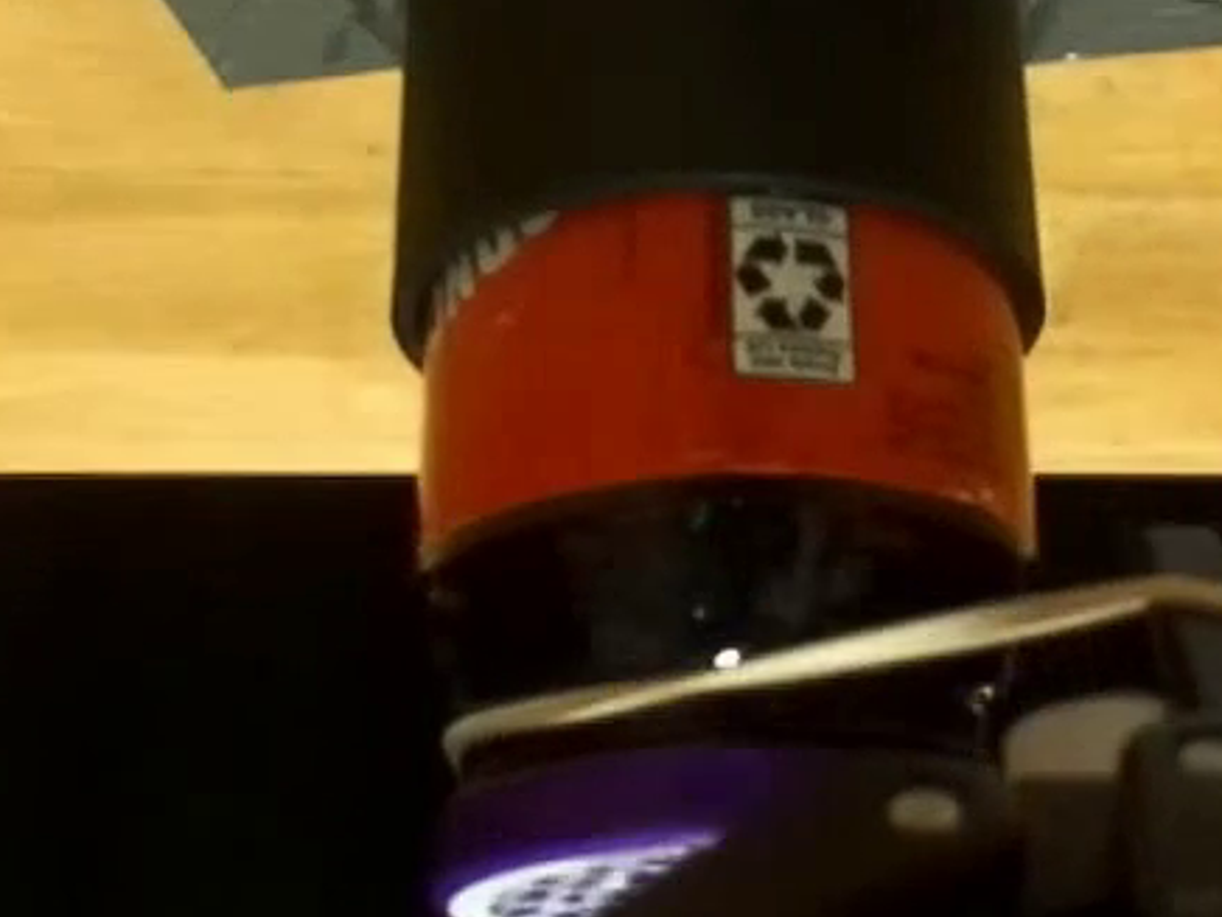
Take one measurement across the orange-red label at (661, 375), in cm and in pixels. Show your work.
True size ≈ 6.6 cm
Edges: (427, 380), (1018, 369)
Apparent size = √((1018 − 427)² + (380 − 369)²) = 591 px
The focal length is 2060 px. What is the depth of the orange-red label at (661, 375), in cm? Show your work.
Depth = focal length × true size / apparent size = 2060 × 6.6 / 591 = 23.0 cm
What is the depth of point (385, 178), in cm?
36.0
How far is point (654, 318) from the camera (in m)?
0.215
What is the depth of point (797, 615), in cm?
20.5
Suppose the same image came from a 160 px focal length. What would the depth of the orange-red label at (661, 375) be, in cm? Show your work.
Depth = focal length × true size / apparent size = 160 × 6.6 / 591 = 1.8 cm
